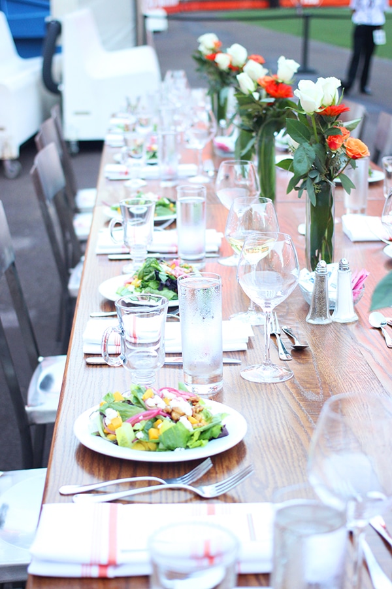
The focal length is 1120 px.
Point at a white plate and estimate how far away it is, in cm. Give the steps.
Position in the image: (165, 457)
Edges: (80, 442), (245, 433)
Span in the image = √((245 − 80)² + (442 − 433)²) = 165 px
Real span ≈ 19.9 cm
Distance = focal length × real span ÷ span in the image = 1120 × 19.9 ÷ 165 = 135.1 cm
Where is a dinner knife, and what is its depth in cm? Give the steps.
Position in the image: (166, 360)
Edges: (85, 360), (241, 360)
Span in the image = 241 − 85 = 156 px
Real span ≈ 22.6 cm
Distance = focal length × real span ÷ span in the image = 1120 × 22.6 ÷ 156 = 162.3 cm
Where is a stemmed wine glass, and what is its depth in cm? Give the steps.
Position in the image: (267, 290)
Edges: (266, 381), (268, 232)
Span in the image = √((268 − 266)² + (381 − 232)²) = 149 px
Real span ≈ 20.6 cm
Distance = focal length × real span ÷ span in the image = 1120 × 20.6 ÷ 149 = 154.8 cm
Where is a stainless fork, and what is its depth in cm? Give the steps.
Position in the image: (198, 491)
Edges: (74, 500), (253, 471)
Span in the image = √((253 − 74)² + (500 − 471)²) = 181 px
Real span ≈ 20.8 cm
Distance = focal length × real span ÷ span in the image = 1120 × 20.8 ÷ 181 = 128.7 cm
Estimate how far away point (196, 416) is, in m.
1.384
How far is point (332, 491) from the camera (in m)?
1.085
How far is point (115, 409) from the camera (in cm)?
138.8
